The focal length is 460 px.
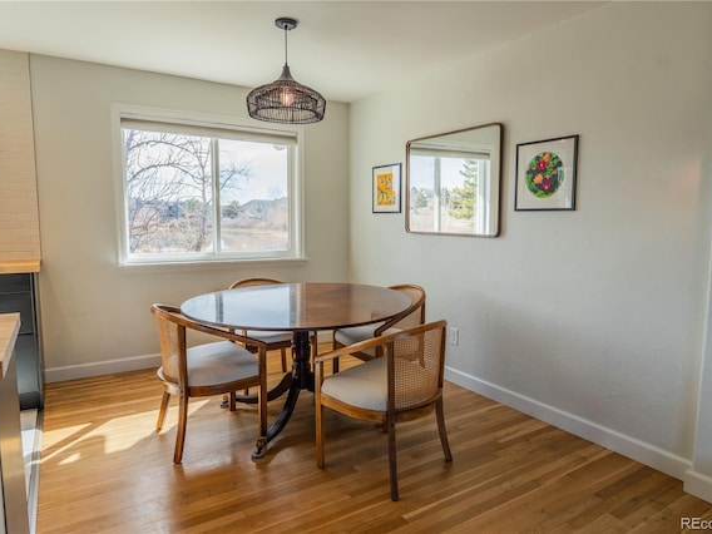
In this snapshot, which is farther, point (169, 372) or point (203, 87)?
point (203, 87)

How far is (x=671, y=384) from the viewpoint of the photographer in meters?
2.19

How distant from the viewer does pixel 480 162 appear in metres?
3.08

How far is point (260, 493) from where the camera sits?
2.05m

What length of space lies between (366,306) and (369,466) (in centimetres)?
82

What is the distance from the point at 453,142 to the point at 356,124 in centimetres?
135

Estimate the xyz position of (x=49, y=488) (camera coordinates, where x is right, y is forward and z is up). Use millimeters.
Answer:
(-1388, 2084, -1002)

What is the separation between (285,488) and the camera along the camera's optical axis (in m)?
2.09

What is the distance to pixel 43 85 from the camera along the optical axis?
10.5 feet

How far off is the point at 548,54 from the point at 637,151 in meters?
0.81

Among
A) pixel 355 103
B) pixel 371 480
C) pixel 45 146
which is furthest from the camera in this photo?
pixel 355 103

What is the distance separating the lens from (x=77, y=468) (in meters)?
2.25

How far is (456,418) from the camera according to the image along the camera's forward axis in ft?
9.26

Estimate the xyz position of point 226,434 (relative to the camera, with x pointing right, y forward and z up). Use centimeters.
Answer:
(-74, 261, -95)

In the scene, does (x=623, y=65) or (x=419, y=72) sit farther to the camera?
(x=419, y=72)

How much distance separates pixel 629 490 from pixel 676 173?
1.48m

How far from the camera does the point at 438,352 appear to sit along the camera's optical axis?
2.10 m

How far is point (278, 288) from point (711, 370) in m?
2.37

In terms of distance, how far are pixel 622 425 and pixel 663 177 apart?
1.28 m

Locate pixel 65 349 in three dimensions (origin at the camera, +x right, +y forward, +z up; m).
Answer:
(-2.17, 3.43, -0.61)

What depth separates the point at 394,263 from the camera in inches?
157

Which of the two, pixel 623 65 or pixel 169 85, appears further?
pixel 169 85

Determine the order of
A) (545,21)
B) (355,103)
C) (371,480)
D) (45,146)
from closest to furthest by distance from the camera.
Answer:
(371,480) < (545,21) < (45,146) < (355,103)
